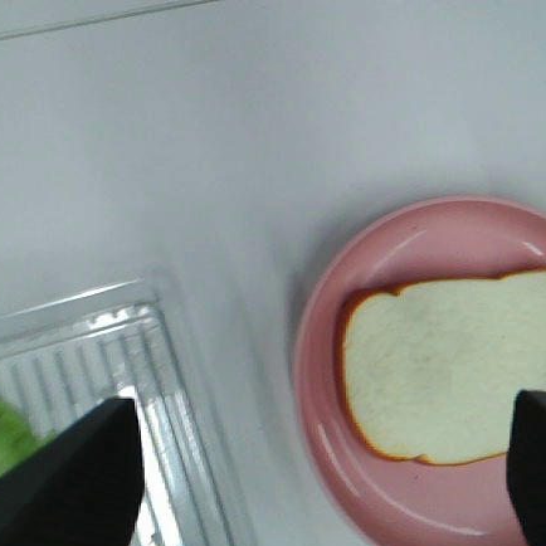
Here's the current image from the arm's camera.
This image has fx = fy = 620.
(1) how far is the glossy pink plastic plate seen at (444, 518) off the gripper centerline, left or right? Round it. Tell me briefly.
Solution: 3 inches right.
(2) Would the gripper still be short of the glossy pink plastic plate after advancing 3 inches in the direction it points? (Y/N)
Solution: Y
